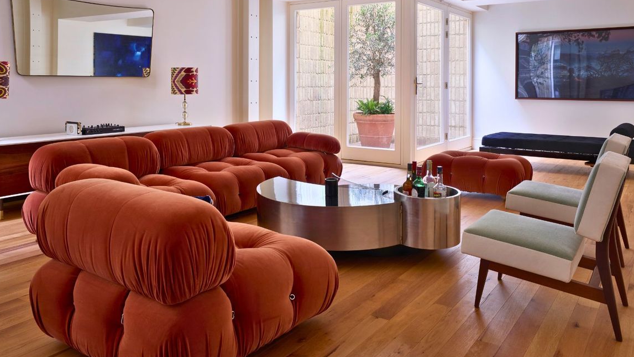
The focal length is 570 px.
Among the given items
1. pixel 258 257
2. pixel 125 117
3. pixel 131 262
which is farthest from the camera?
pixel 125 117

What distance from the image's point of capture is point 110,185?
2.33 meters

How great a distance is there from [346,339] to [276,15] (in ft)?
20.8

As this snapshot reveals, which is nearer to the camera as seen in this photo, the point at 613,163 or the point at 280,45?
the point at 613,163

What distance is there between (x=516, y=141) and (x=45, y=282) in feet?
21.7

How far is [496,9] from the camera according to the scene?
941 cm

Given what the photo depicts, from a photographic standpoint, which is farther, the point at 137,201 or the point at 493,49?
the point at 493,49

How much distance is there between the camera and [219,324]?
2.14 metres

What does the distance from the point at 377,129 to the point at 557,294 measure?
5075mm

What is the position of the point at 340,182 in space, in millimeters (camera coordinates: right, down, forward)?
(209, 40, 5153)

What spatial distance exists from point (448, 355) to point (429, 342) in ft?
0.47

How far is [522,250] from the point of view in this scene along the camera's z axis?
2.75 m

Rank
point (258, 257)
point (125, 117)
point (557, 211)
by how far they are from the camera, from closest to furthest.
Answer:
point (258, 257), point (557, 211), point (125, 117)

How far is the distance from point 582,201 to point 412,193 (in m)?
1.31

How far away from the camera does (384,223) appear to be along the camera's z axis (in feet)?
12.4

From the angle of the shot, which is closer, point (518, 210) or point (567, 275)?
point (567, 275)

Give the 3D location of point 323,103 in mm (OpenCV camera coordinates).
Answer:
(90, -1096, 8452)

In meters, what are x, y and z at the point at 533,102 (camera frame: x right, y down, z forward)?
(3.51, -1.23, 9.24)

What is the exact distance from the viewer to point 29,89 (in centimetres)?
563

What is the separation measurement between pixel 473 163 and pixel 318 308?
3.54 meters

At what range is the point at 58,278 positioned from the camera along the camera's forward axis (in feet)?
7.98

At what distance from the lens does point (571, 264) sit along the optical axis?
8.62ft

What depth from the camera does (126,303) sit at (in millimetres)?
2148
